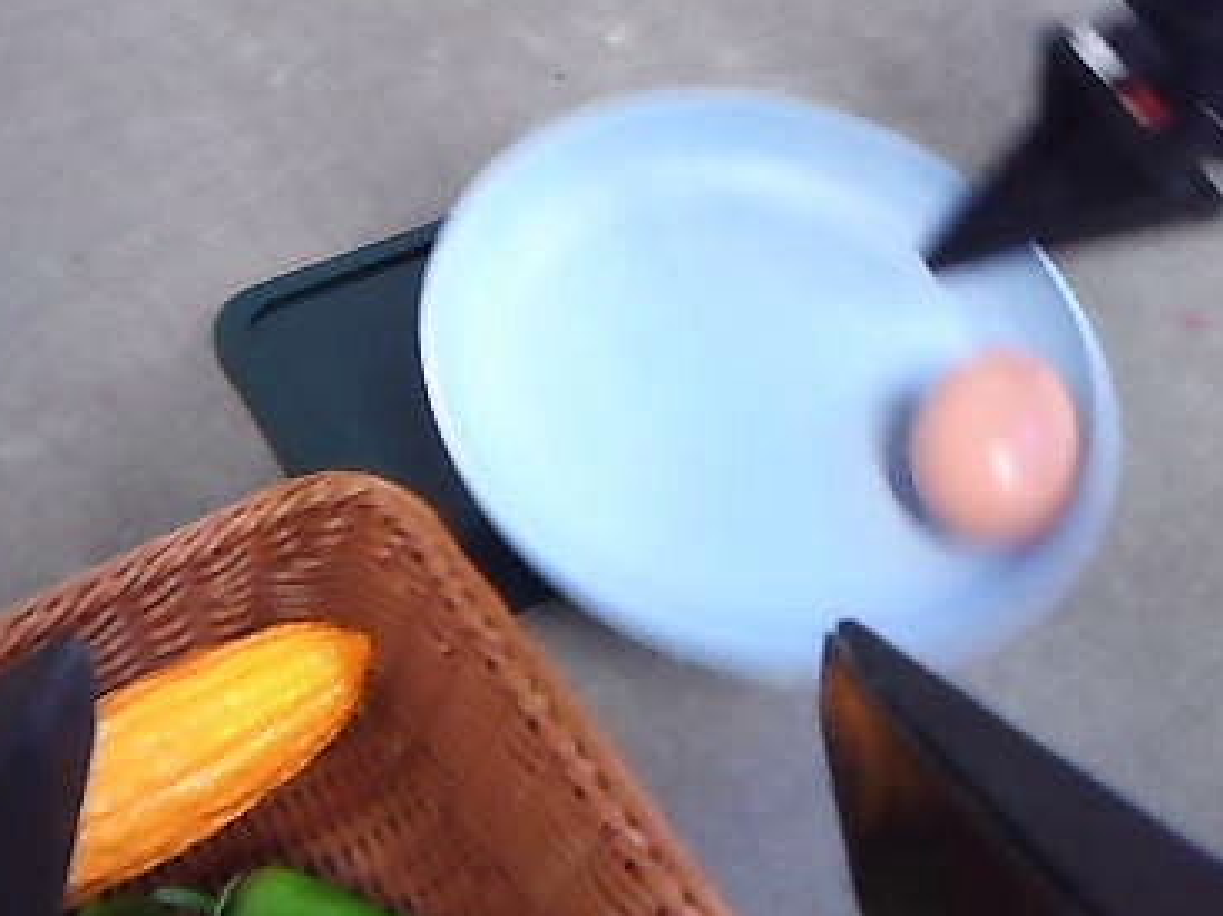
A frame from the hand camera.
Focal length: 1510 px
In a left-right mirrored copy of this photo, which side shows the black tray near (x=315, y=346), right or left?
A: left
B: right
B: right
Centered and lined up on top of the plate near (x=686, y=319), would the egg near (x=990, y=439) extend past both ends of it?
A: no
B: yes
A: no
